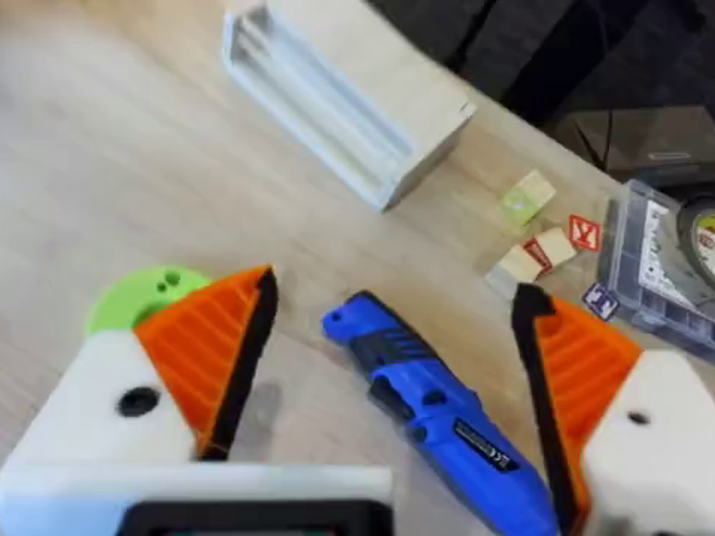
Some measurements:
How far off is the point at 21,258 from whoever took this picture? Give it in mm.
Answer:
360 mm
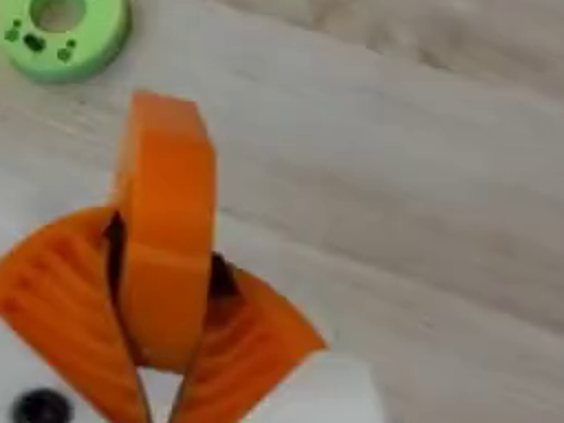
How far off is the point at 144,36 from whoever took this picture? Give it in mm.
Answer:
525 mm
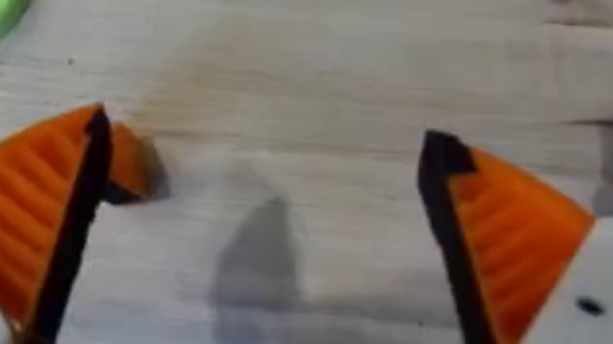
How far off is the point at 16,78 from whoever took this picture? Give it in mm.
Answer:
425 mm
